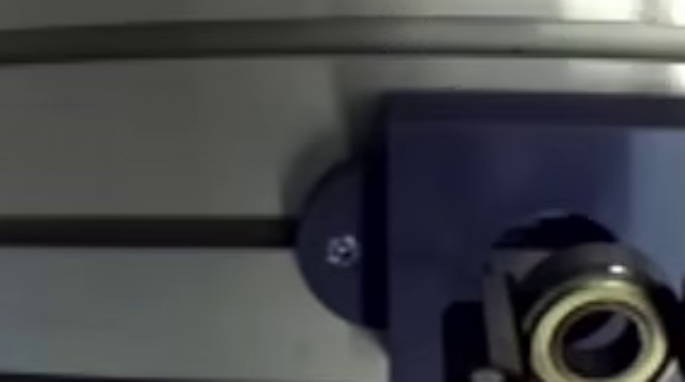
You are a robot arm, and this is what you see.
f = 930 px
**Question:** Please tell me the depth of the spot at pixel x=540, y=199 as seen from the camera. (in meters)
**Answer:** Estimated at 0.199 meters.

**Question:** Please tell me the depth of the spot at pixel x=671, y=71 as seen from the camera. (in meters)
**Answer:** Estimated at 0.210 meters.

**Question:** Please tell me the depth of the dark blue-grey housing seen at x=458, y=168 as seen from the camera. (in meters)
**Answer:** Estimated at 0.198 meters.

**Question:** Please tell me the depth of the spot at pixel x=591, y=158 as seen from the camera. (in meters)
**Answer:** Estimated at 0.195 meters.

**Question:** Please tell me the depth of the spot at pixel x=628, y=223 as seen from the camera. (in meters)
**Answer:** Estimated at 0.199 meters.

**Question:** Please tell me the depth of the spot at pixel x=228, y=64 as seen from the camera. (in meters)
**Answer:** Estimated at 0.217 meters.

